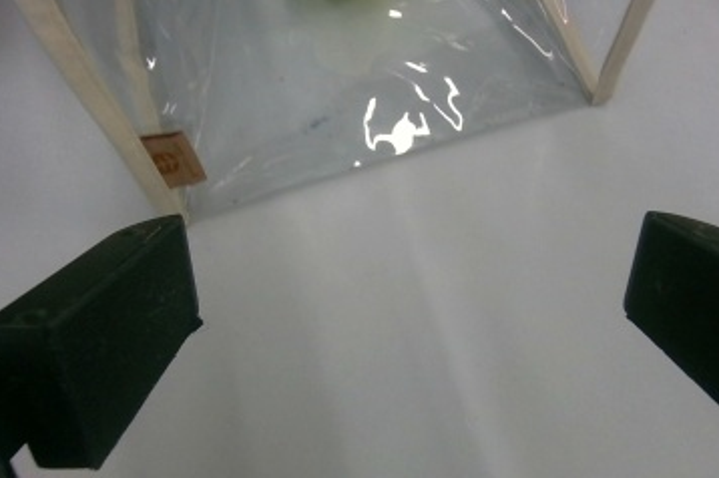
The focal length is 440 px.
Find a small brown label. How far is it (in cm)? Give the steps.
Position in the image: (171, 159)
Edge pixels: (157, 166), (191, 148)
Apparent span = sqrt((191 - 157)^2 + (166 - 148)^2) = 38 px
Physical span ≈ 1.7 cm
Distance from the camera = focal length * physical span / apparent span = 440 * 1.7 / 38 = 19.7 cm
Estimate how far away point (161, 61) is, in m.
0.261
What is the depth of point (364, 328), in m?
0.213
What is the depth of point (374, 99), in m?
0.250
